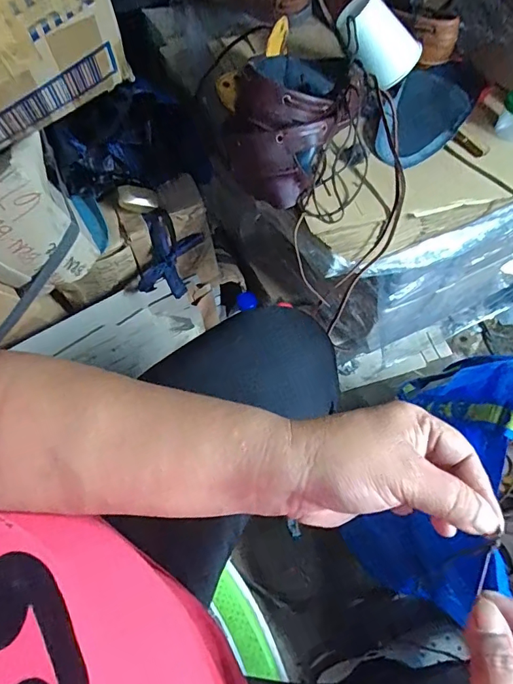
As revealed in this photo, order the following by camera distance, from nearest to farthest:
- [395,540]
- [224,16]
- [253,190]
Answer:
[253,190] < [224,16] < [395,540]

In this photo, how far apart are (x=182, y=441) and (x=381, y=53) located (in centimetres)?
51.7

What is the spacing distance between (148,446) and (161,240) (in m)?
0.41

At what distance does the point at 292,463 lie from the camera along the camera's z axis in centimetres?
24.0

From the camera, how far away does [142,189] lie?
590 mm

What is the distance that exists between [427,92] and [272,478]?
0.55 metres

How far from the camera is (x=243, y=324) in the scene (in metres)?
0.45

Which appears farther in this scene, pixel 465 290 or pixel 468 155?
pixel 465 290

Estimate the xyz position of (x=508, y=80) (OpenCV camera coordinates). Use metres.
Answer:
(0.314, -0.327, 0.584)

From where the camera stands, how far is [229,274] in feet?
2.42

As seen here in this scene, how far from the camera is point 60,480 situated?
9.99 inches

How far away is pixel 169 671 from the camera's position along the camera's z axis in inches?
9.41

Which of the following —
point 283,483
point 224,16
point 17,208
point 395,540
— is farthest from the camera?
point 395,540

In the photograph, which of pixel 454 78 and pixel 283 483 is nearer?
pixel 283 483

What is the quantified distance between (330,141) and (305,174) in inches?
1.82

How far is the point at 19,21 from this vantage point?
36.0 cm

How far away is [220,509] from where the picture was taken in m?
0.27

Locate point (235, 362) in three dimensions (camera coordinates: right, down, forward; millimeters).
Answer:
(-20, 20, 453)

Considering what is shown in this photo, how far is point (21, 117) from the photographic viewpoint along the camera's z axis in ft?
1.43

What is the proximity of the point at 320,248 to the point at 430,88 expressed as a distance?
26.9 centimetres

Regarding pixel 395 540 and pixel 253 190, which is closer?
pixel 253 190

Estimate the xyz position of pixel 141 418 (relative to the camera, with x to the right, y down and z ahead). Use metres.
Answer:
(-0.064, 0.042, 0.260)

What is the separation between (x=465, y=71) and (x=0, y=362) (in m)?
0.64
